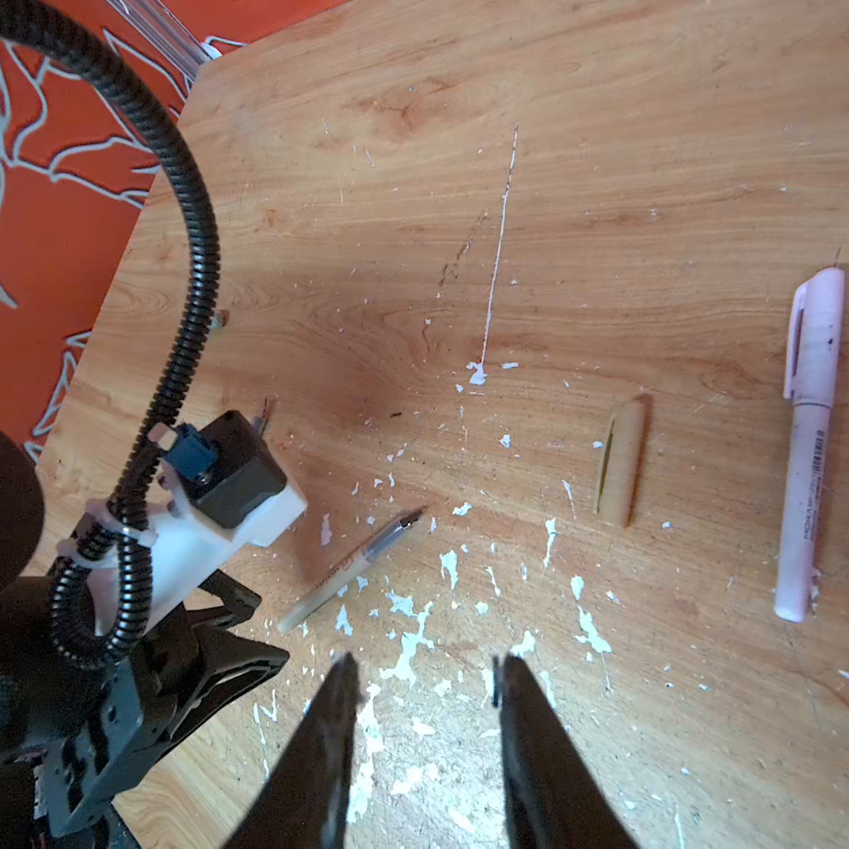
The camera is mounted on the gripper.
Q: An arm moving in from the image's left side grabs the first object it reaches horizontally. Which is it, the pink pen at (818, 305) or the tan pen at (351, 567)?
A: The tan pen
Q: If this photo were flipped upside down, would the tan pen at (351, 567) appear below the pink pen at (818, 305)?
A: No
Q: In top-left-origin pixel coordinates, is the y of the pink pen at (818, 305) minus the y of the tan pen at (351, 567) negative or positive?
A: Negative
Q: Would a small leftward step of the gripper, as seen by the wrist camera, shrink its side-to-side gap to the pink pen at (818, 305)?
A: No
